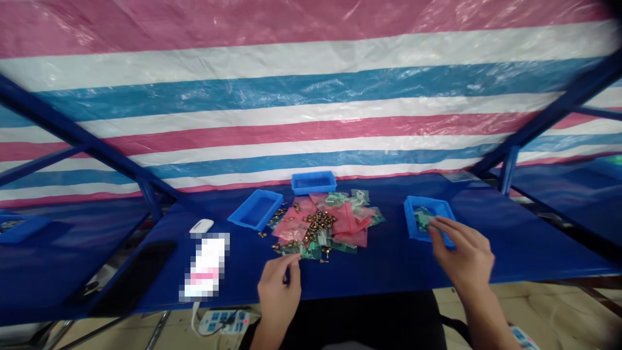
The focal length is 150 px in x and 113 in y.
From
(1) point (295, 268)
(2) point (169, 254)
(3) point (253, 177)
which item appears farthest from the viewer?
(3) point (253, 177)

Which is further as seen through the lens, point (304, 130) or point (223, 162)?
point (223, 162)

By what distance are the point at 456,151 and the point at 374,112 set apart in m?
0.351

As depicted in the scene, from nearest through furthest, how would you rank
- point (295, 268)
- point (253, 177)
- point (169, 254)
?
point (295, 268) → point (169, 254) → point (253, 177)

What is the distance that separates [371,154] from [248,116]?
0.399 metres

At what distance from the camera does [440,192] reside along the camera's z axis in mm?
685

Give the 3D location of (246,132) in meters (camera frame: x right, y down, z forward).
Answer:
(-0.182, -0.163, 0.433)

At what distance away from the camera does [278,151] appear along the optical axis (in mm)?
493

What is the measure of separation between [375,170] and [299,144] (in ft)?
1.022

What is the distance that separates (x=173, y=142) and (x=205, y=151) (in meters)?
0.080

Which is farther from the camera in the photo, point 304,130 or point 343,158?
point 343,158

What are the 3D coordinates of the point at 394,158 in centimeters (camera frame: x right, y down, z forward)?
(28.3, -7.8, 51.0)

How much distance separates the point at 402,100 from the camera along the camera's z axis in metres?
0.389

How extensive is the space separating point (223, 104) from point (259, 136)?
0.409ft

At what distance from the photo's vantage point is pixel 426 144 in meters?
0.473

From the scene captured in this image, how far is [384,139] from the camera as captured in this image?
1.551ft

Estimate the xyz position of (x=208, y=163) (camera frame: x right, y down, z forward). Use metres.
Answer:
(-0.333, -0.053, 0.497)

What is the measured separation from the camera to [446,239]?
0.282 m

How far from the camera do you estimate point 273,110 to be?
14.97 inches

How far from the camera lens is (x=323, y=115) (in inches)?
15.85

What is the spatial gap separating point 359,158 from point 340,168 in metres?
0.083

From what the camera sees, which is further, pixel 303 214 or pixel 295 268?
pixel 303 214

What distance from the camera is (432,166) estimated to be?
561mm
